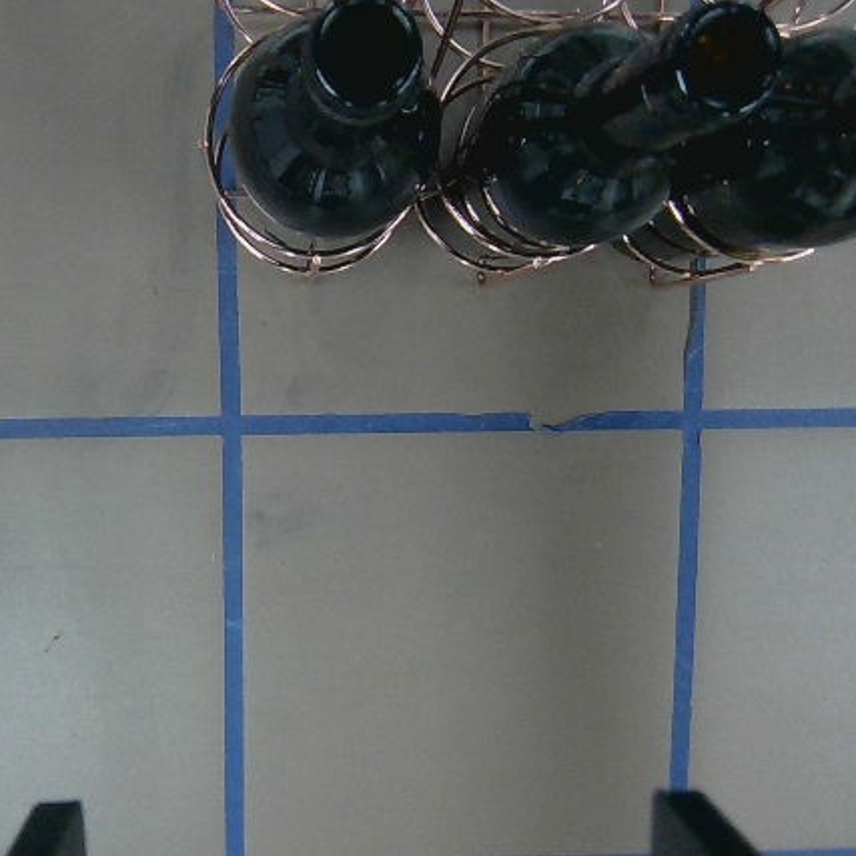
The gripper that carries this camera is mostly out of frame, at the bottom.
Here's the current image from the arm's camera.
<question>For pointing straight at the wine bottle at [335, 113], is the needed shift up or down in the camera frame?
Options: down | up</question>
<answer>up</answer>
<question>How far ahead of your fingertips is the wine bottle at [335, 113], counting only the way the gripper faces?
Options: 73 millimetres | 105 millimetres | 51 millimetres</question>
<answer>73 millimetres</answer>
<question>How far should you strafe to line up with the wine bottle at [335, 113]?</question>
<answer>left: 2 millimetres</answer>
